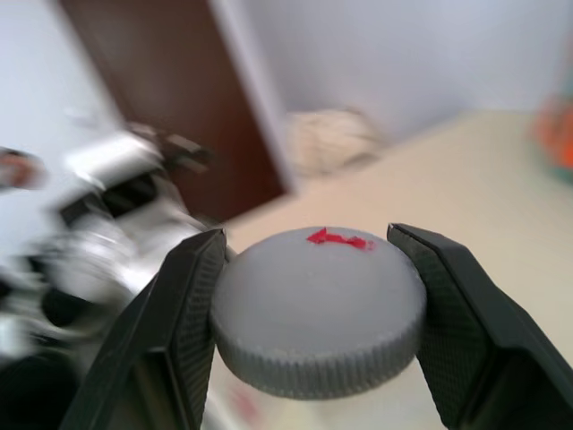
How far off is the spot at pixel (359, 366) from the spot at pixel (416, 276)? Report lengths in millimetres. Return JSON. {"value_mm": 27}
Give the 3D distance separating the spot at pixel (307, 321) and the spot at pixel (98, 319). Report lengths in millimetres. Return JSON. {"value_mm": 309}
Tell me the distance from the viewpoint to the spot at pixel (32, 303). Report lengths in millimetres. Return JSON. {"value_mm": 305}
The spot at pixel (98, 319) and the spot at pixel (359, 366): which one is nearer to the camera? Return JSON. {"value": "spot at pixel (359, 366)"}
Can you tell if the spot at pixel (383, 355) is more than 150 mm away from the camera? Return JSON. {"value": false}
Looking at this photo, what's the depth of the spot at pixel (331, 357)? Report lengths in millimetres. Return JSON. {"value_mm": 61}
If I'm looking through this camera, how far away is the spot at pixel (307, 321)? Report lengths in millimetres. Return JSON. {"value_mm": 70}
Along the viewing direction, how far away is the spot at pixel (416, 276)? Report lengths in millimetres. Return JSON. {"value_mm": 79}
